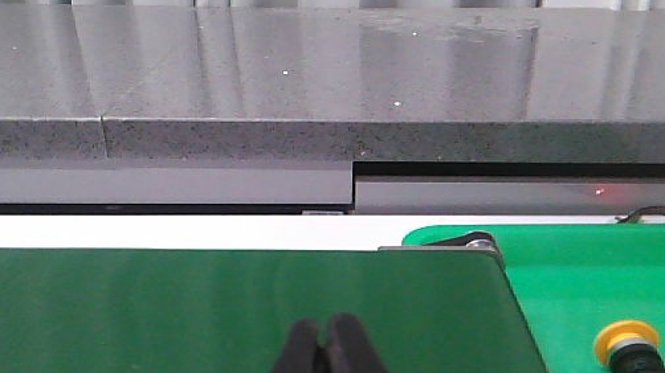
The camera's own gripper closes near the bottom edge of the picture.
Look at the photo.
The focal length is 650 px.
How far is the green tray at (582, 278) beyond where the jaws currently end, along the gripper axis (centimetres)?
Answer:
about 35.7 cm
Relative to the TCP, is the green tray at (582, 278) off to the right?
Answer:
yes
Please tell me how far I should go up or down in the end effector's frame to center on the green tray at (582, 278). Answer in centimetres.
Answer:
down 17.2 cm
